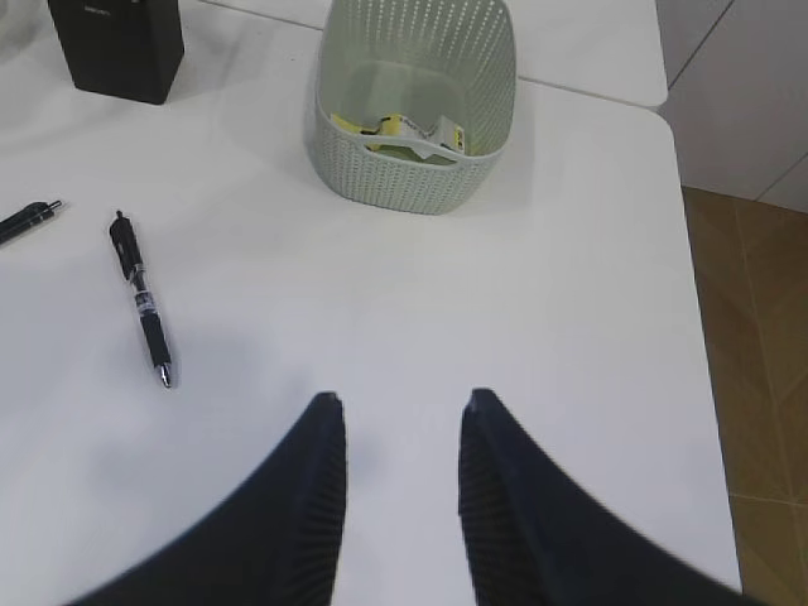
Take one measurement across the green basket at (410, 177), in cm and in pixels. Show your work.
Actual size ≈ 16.1 cm
Edge pixels: (312, 107), (513, 107)
Size in pixels = 513 − 312 = 201 px
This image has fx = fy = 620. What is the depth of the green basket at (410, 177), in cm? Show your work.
Depth = focal length × actual size ÷ size in pixels = 620 × 16.1 ÷ 201 = 49.7 cm
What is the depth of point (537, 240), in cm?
53.4
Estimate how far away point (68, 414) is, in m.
0.395
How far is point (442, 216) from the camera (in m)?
0.528
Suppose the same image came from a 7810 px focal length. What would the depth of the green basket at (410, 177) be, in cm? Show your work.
Depth = focal length × actual size ÷ size in pixels = 7810 × 16.1 ÷ 201 = 625.6 cm
